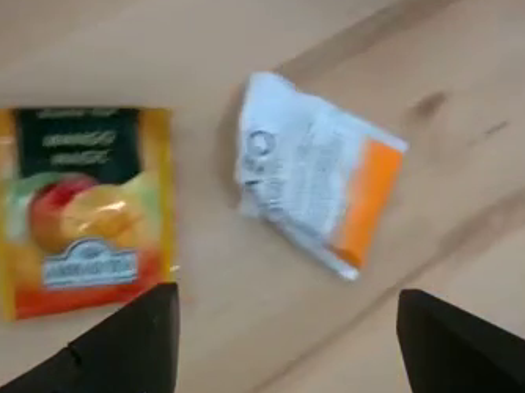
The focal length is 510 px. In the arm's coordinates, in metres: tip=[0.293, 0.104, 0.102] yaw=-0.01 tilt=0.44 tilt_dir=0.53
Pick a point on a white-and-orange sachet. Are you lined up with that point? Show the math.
White-and-orange sachet: pixel (316, 170)
Spot straight below the gripper: (152, 219)
Gap right in the picture ≈ 0.080 m
Gap up in the picture ≈ 0.025 m
Picture right, in the arm's axes = (cos(yaw), sin(yaw)) = (cos(-0.01), sin(-0.01)) = (1.000, -0.010)
Picture up, in the arm's axes = (-sin(yaw), cos(yaw)) = (0.010, 1.000)
Move = gap right * picture right + gap up * picture up = 0.080 * (1.000, -0.010) + 0.025 * (0.010, 1.000) = (0.080, 0.024) m
Goal = tip + move = (0.293, 0.104) + (0.080, 0.024) = (0.373, 0.128) m
Length of the move = sqrt(0.080^2 + 0.024^2) = 0.084 m
Lined up (within 0.02 m)? 0.084 >= 0.02, so no
